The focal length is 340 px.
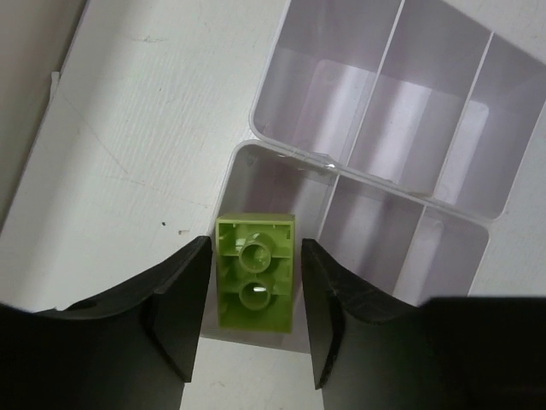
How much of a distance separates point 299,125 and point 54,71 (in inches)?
9.62

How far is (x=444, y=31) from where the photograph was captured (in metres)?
0.181

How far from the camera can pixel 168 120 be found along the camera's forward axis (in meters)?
0.295

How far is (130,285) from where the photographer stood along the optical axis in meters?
0.090

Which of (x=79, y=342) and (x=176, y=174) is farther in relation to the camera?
(x=176, y=174)

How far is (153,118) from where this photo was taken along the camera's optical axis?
0.297 metres

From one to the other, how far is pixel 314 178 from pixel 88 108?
21.8cm

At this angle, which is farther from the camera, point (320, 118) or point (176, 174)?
point (176, 174)

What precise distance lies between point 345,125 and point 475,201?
0.362 feet

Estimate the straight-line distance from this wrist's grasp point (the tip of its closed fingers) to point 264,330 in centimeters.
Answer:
3.6

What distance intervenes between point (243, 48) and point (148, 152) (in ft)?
0.403

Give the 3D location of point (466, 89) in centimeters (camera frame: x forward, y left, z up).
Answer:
(18.7, -11.3, 6.7)

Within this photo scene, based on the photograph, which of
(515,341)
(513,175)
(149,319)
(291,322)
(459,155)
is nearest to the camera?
(515,341)

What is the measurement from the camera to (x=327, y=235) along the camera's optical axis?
0.275 metres

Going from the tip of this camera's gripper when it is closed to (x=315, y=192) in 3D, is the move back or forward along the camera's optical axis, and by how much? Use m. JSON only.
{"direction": "forward", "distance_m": 0.121}

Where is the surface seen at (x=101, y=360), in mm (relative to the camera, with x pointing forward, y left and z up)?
(56, 28, -26)

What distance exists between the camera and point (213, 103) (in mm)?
289

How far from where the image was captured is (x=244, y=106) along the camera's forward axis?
0.285 m

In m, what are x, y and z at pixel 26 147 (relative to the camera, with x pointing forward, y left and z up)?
(0.325, 0.236, 0.060)

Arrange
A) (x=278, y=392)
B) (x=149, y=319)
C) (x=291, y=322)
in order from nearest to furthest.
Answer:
(x=149, y=319) < (x=291, y=322) < (x=278, y=392)

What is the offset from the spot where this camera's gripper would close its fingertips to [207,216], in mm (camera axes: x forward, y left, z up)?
(143, 46, 10)

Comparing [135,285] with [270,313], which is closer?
[135,285]

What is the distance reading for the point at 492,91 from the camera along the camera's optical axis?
22.7 cm

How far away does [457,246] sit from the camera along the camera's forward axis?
0.745 ft

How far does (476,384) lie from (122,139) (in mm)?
321

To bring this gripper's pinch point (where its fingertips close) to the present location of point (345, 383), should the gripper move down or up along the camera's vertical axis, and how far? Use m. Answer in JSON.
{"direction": "down", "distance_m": 0.020}

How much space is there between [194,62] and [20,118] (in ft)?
0.582
